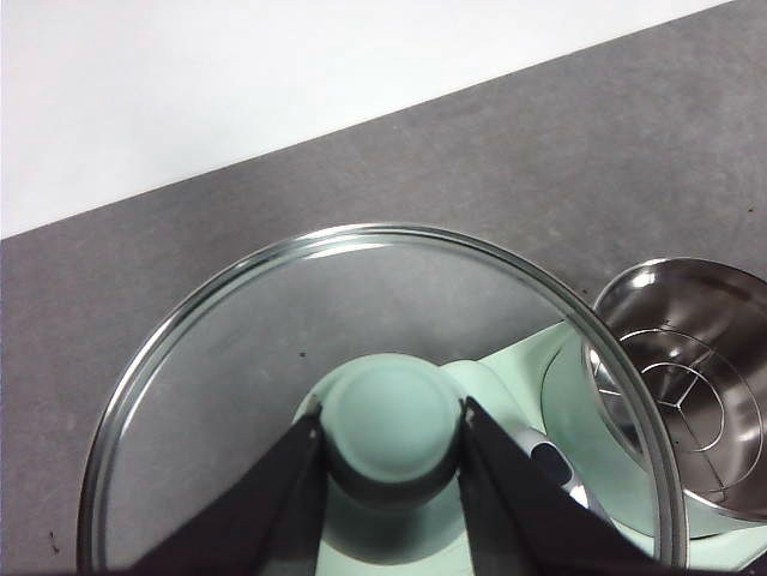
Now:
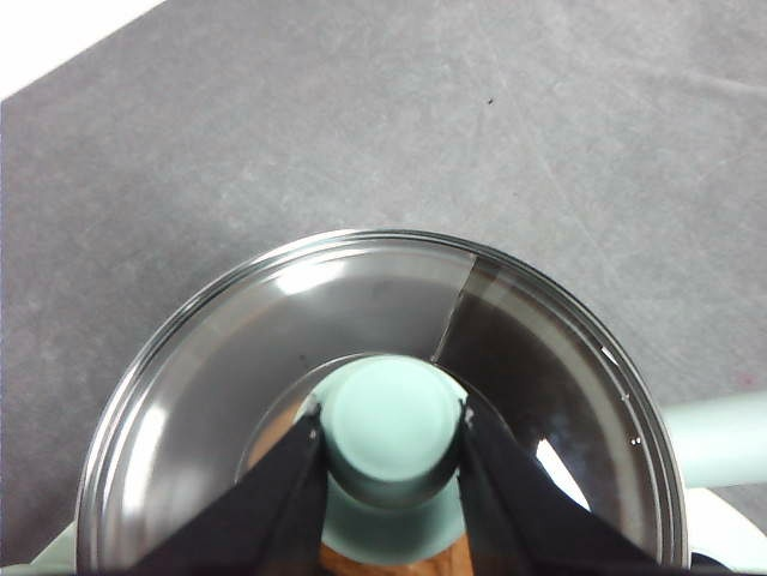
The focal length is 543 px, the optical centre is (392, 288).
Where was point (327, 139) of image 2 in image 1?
[626, 197]
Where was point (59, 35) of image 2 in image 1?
[465, 72]
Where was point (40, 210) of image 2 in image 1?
[434, 182]
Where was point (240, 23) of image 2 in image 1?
[578, 98]
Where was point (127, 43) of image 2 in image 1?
[500, 90]
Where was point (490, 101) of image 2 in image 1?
[750, 210]
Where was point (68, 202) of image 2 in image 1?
[452, 183]
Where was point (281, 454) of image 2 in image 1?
on the gripper
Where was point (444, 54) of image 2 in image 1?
[722, 165]
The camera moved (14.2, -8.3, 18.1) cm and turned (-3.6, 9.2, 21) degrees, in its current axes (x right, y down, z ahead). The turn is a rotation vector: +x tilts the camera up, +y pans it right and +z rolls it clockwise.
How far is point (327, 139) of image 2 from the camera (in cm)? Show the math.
Match in image 1: (626, 197)
Lens distortion: small
With the camera's turn undone = (626, 197) rotated by (3.6, -9.2, -21) degrees = (482, 107)
Parallax in x = 482 - 327 = 155 px
Pixels from centre = 482 - 392 = 90 px
Depth = (focal length * move right - pixels from centre * move ahead) / parallax = (543 * 14.2 - 90 * 18.1) / 155 = (7710.6 - 1629) / 155 = 6081.6 / 155 = 39.2 cm
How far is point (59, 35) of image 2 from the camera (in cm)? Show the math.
Match in image 1: (465, 72)
Lens distortion: small
With the camera's turn undone = (465, 72) rotated by (3.6, -9.2, -21) degrees = (289, 35)
Parallax in x = 289 - 59 = 230 px
Pixels from centre = 289 - 392 = -103 px
Depth = (focal length * move right - pixels from centre * move ahead) / parallax = (543 * 14.2 - (-103) * 18.1) / 230 = (7710.6 - (-1864.3)) / 230 = 9574.9 / 230 = 41.6 cm
